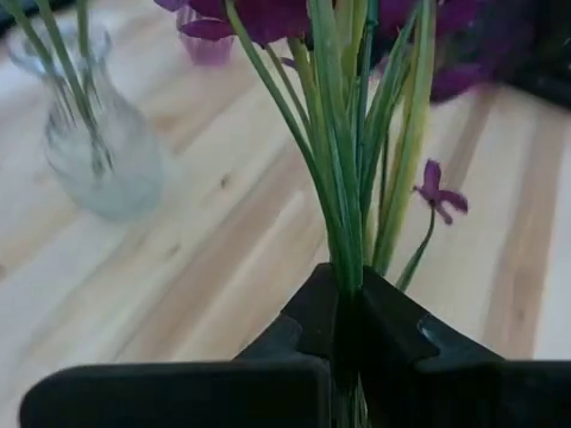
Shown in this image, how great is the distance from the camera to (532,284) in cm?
30.5

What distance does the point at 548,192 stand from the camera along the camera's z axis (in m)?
0.367

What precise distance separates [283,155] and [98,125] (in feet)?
0.546

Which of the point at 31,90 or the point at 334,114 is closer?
the point at 334,114

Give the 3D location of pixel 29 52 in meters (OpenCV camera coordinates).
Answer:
(-0.134, -0.084, 0.209)

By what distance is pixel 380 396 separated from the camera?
7.2 centimetres

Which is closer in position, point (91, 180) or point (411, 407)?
point (411, 407)

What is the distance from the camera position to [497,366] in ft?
0.112

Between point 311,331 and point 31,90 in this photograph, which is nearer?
point 311,331

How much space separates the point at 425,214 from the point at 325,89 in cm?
27.1

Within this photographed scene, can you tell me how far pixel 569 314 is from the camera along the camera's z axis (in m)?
0.291

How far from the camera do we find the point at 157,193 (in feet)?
1.039

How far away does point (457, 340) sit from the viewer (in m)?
0.062

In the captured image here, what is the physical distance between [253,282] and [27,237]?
170 millimetres

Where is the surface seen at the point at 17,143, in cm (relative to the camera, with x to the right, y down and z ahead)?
(-23.2, -6.1, 34.6)

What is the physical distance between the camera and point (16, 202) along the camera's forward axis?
311 millimetres

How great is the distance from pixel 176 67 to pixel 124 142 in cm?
20.2
